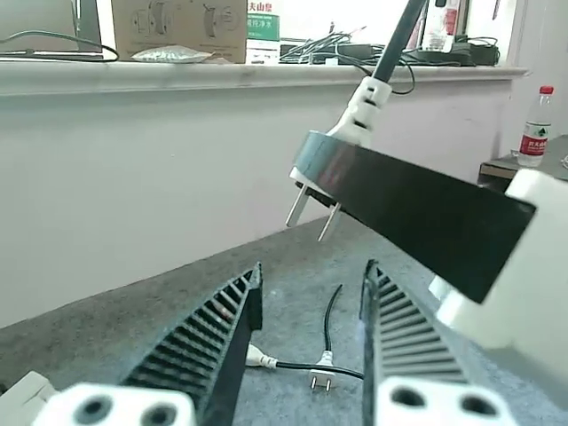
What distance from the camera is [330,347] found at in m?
0.430

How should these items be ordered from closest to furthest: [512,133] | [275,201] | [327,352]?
[327,352], [275,201], [512,133]

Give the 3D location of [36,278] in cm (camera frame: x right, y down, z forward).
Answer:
(-29.2, 7.4, 47.3)

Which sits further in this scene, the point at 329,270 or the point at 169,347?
the point at 329,270

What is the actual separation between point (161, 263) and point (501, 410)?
0.548 metres

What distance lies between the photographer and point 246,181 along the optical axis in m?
0.634

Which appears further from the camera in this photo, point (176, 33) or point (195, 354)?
point (176, 33)

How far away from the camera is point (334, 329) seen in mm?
459

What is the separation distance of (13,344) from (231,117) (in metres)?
0.394

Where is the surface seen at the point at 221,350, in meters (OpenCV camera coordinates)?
(-0.015, 0.032, 0.094)

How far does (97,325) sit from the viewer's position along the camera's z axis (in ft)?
1.637

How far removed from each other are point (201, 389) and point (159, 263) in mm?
515

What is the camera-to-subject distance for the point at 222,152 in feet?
1.944

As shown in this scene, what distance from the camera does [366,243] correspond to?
695mm

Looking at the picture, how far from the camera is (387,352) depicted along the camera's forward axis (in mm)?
92

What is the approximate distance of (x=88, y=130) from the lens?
1.532ft

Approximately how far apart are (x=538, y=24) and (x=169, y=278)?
1183 millimetres

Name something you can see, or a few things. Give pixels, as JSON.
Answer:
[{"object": "held plug", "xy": [358, 118]}]
